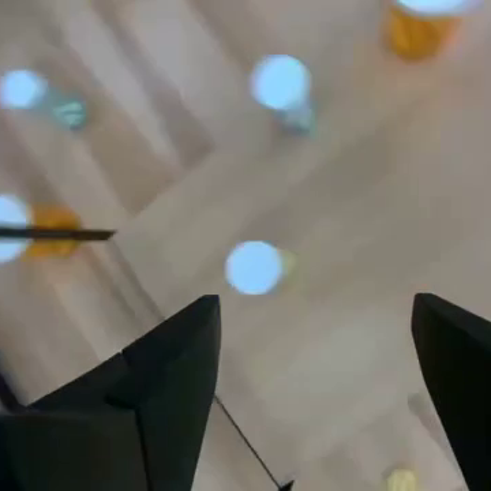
Query: Give the lateral move that would center the gripper on the white-capped bottle. I need it in cm. Digits only. Use signs: + is right.
Result: -2.5
Query: Along the gripper's forward direction, how far do the fingertips have left to the white-capped bottle? I need it in cm. Digits only.
Result: 10.0
